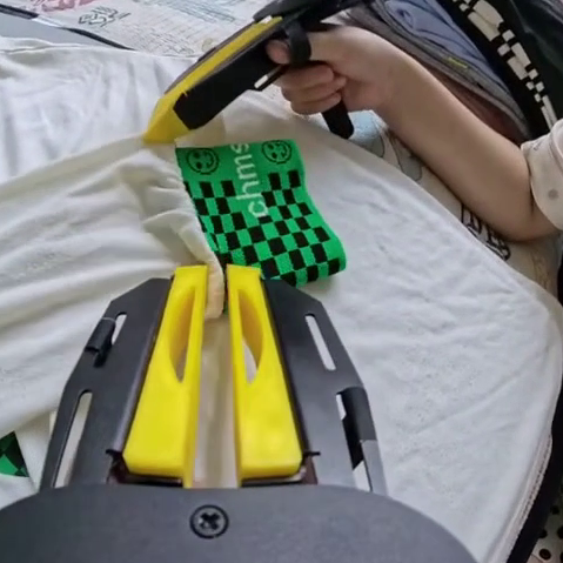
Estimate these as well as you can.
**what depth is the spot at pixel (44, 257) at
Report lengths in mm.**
211 mm from the camera.

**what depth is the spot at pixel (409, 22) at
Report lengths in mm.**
450 mm from the camera.

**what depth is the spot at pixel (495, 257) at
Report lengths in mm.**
338 mm from the camera.

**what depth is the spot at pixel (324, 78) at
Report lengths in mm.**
264 mm from the camera.

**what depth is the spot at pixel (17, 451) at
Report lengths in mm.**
166 mm from the camera.

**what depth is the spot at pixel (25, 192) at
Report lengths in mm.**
224 mm from the camera.

